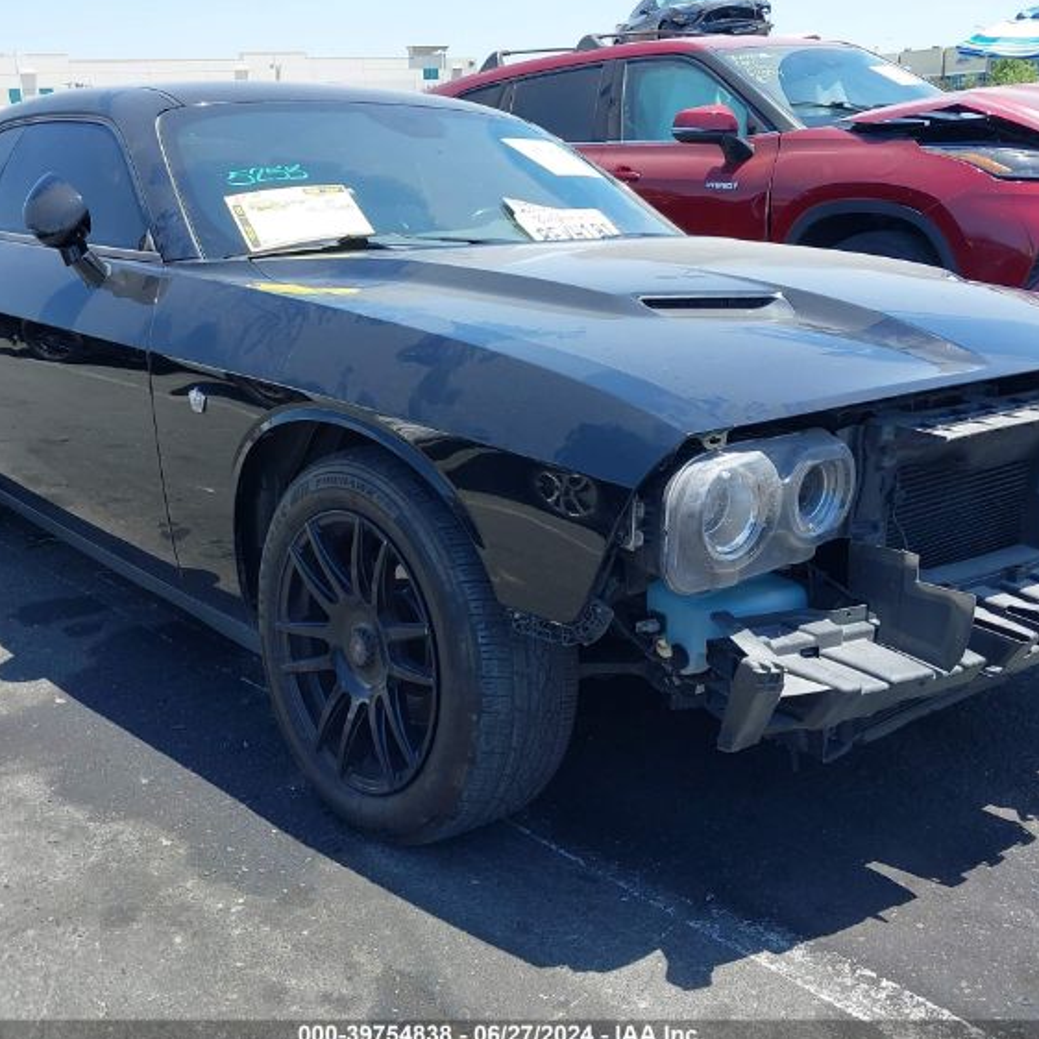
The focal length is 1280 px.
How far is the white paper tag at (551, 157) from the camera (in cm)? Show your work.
Endpoints: (502, 139), (599, 172)
True size ≈ 32.4 cm
Size in the image = sqrt((599 - 502)^2 + (172 - 139)^2) = 102 px
Distance = focal length * true size / size in the image = 1280 * 32.4 / 102 = 406.6 cm
